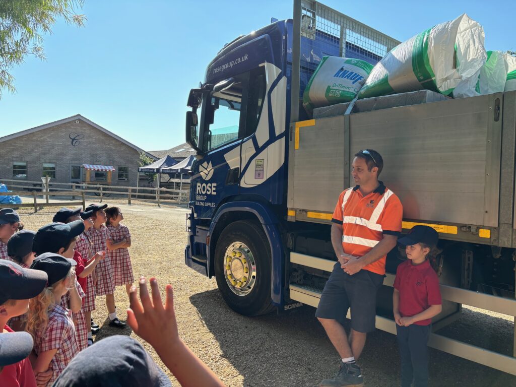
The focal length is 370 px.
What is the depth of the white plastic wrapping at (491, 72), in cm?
312.1
